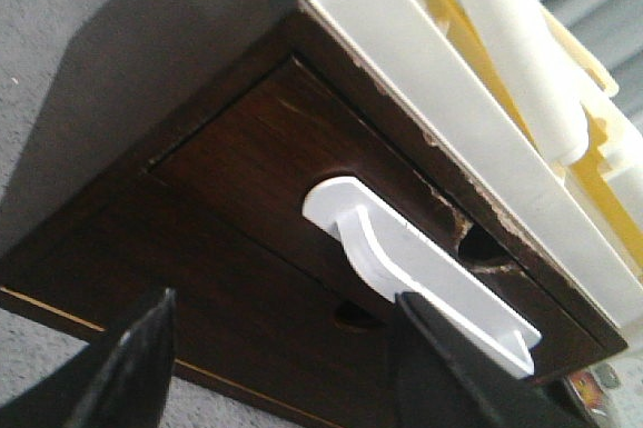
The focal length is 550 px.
Distance from the claw tips to the white handle at pixel x=488, y=327 is estimated at 9.1 inches.
